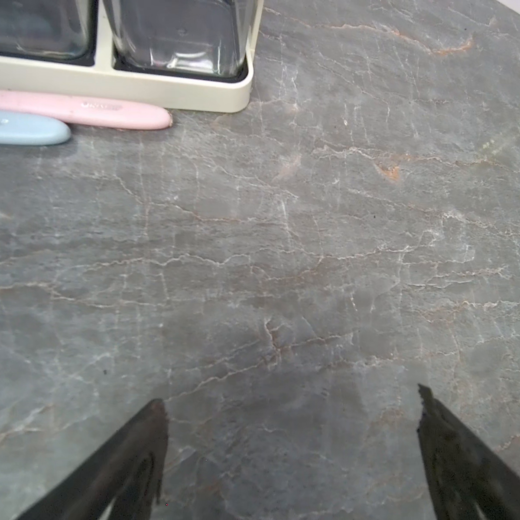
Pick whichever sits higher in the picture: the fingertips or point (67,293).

Point (67,293) is higher in the picture.

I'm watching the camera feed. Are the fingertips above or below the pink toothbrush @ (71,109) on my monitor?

The fingertips appear below the pink toothbrush @ (71,109) in the picture.

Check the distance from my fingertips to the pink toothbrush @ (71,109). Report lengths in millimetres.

My estimate: 172 mm.

